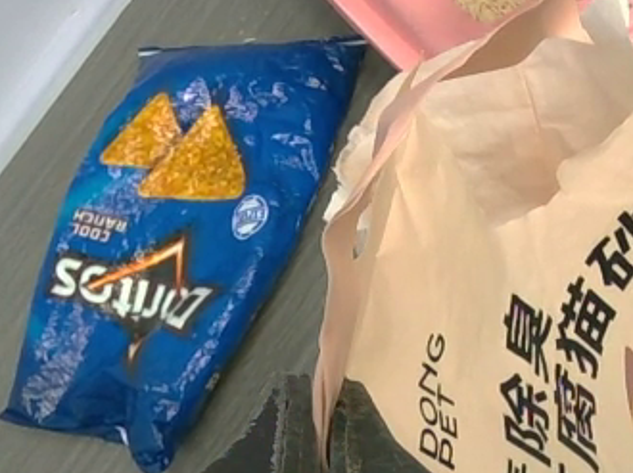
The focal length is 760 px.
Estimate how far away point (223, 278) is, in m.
0.457
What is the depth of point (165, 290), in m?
0.488
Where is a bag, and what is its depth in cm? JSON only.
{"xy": [194, 184], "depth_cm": 49.2}
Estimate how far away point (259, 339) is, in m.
0.478
